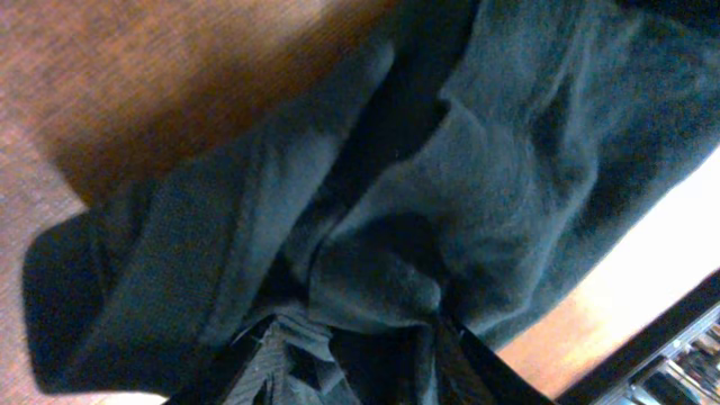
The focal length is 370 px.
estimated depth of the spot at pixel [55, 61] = 7.4 cm
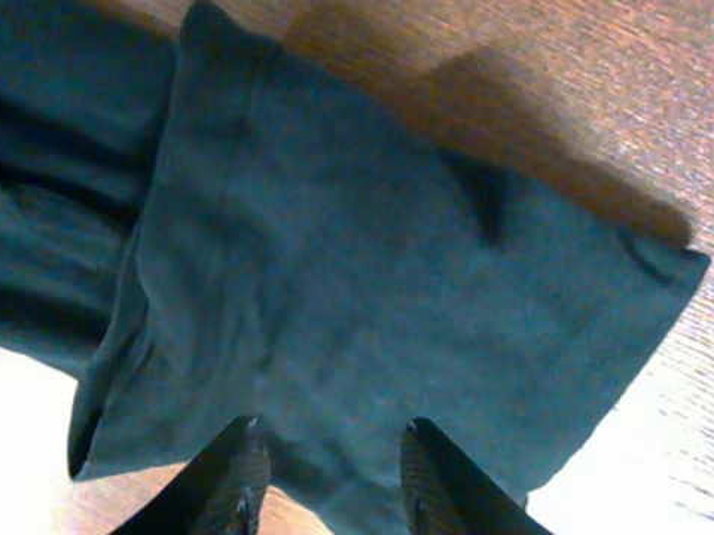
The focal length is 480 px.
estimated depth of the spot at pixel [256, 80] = 14.6 cm
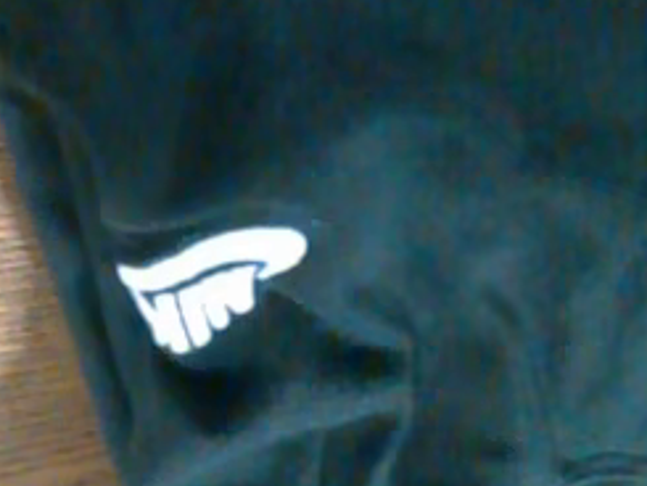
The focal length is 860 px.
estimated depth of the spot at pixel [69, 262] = 13.3 cm
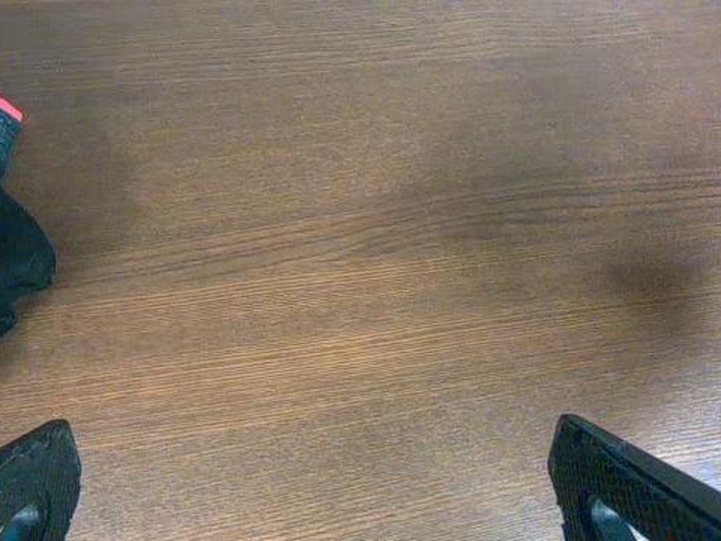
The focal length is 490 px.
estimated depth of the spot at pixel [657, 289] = 37.2 cm
